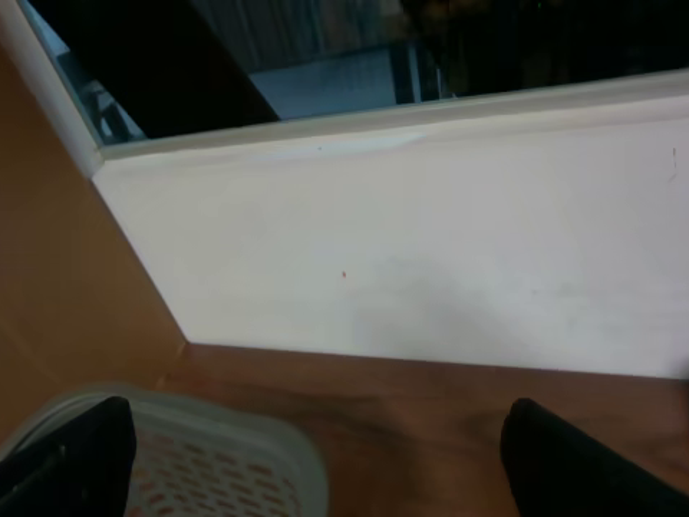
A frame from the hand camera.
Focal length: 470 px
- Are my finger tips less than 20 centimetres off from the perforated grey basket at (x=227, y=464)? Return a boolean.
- false
